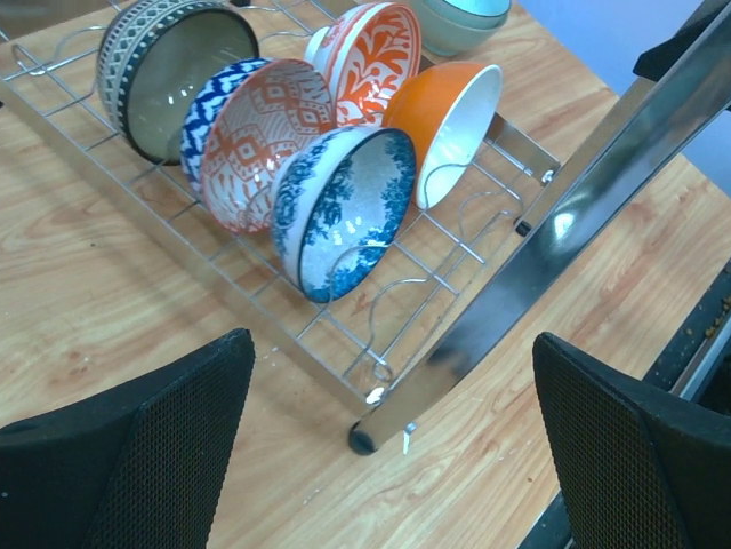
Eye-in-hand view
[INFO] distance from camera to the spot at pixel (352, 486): 0.319 m.
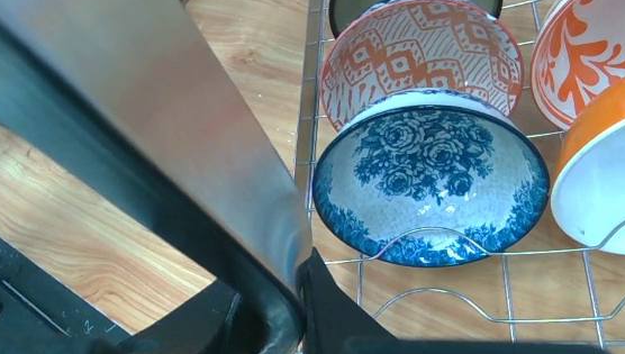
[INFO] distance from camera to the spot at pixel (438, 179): 0.280 m.
